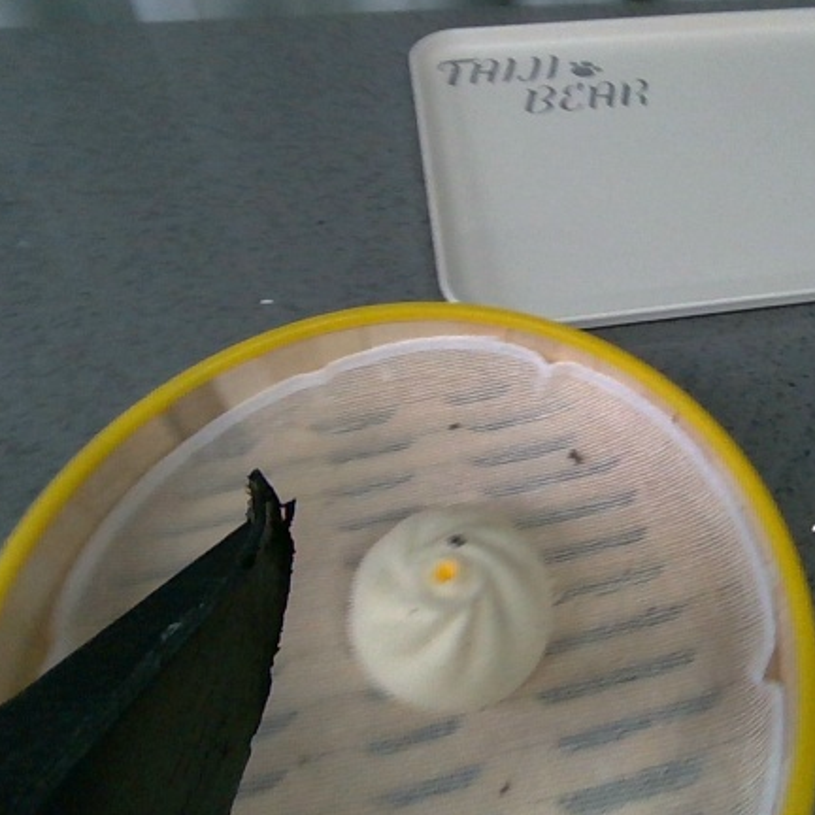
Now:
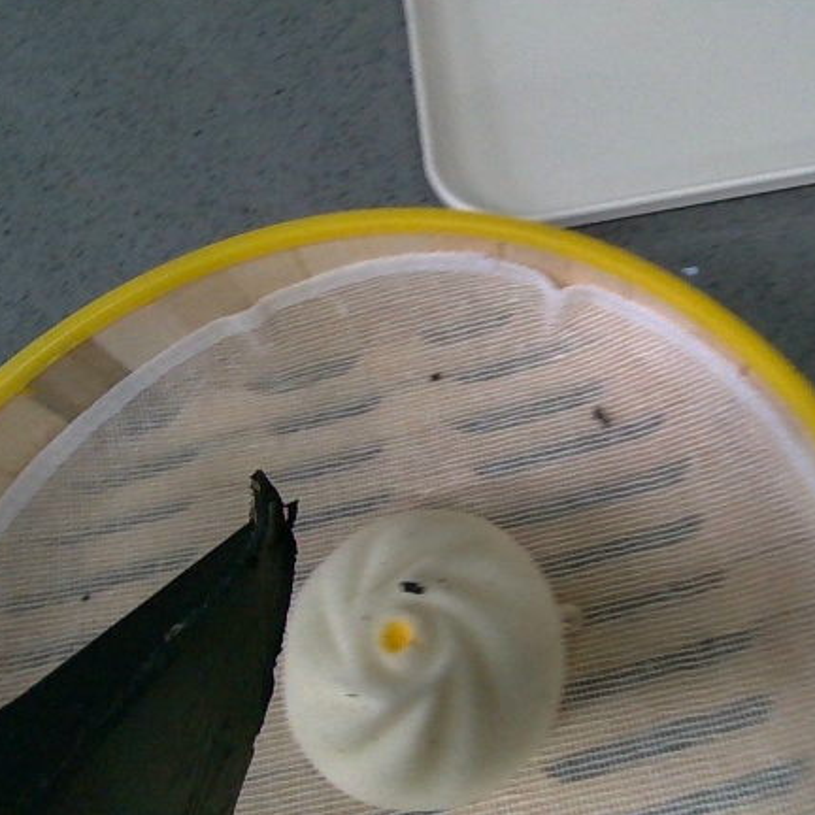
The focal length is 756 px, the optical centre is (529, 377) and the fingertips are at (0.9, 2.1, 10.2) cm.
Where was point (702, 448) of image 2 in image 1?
[647, 477]
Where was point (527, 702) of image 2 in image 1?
[528, 630]
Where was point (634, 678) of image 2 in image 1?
[598, 633]
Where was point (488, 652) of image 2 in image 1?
[505, 591]
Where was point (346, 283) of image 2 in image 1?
[392, 355]
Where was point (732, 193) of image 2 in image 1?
[668, 315]
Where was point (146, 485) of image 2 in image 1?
[227, 497]
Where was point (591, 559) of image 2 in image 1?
[568, 553]
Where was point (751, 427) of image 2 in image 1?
[681, 460]
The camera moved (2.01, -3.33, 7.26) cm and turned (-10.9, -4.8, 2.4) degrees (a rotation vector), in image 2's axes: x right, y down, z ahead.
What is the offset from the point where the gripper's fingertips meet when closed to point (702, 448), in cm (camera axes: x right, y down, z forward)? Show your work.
In image 1: (647, 477)
Lens distortion: small
Corrected for the turn = (647, 477) rotated by (10.9, 4.8, -2.4) degrees = (713, 327)
Disparity in y = 327 − 448 = -121 px
Pixels from centre = 327 − 377 = -50 px
Depth = (focal length × move down − pixels from centre × move ahead) / disparity = (756 × (-3.33) − (-50) × 7.26) / (-121) = (-2517.48 − (-363)) / (-121) = -2154.48 / (-121) = 17.8 cm
Right of the camera = (x − centre x) × depth / focal length = (702 − 529) × 17.8 / 756 = 4.1 cm
Down from the camera = (y − centre y) × depth / focal length = (448 − 377) × 17.8 / 756 = 1.7 cm
From the fingertips = (right, down, depth) − fingertips = (4.1, 1.7, 17.8) − (0.9, 2.1, 10.2) = (3.2, -0.4, 7.6) cm
If I closed now, would that point be between the fingertips? no
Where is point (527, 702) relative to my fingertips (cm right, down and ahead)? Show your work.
In image 1: (528, 630)
Lens distortion: small
Corrected for the turn = (528, 630) rotated by (10.9, 4.8, -2.4) degrees = (598, 477)
Disparity in y = 477 − 702 = -225 px
Pixels from centre = 477 − 377 = 100 px
Depth = (focal length × move down − pixels from centre × move ahead) / disparity = (756 × (-3.33) − 100 × 7.26) / (-225) = (-2517.48 − 726) / (-225) = -3243.48 / (-225) = 14.4 cm
Right of the camera = (x − centre x) × depth / focal length = (527 − 529) × 14.4 / 756 = 0.0 cm
Down from the camera = (y − centre y) × depth / focal length = (702 − 377) × 14.4 / 756 = 6.2 cm
From the fingertips = (right, down, depth) − fingertips = (0.0, 6.2, 14.4) − (0.9, 2.1, 10.2) = (-0.9, 4.1, 4.2) cm
If I closed now, would that point be between the fingertips? no
